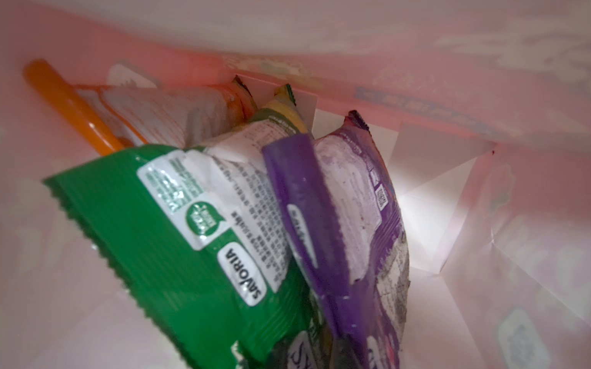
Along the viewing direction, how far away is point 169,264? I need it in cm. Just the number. 7.7
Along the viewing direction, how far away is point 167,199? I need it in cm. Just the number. 8.1
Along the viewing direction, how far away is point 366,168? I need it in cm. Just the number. 13.1
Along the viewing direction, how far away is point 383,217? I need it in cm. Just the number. 13.1
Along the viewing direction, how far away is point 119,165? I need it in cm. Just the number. 8.2
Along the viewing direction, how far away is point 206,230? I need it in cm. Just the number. 8.1
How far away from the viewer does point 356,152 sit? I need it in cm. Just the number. 13.1
